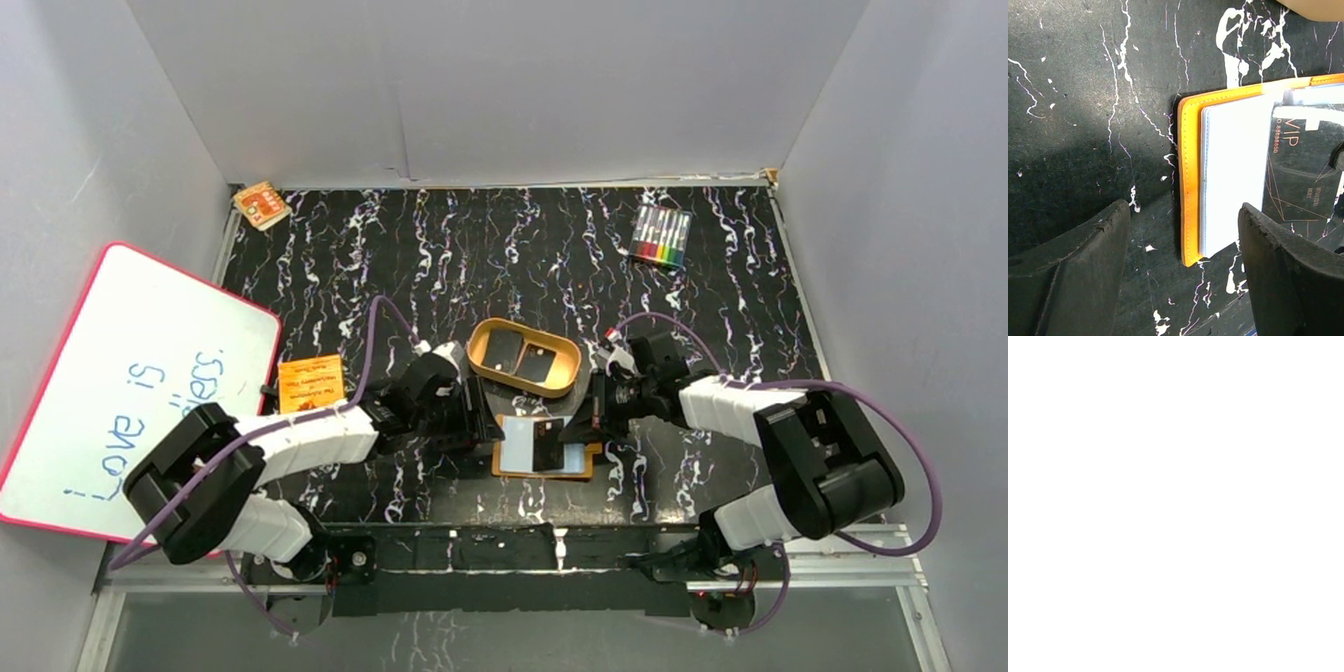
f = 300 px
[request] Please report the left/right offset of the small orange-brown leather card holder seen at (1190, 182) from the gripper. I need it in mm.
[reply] right by 4 millimeters
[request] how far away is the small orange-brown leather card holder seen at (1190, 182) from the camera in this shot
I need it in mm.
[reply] 166 millimeters
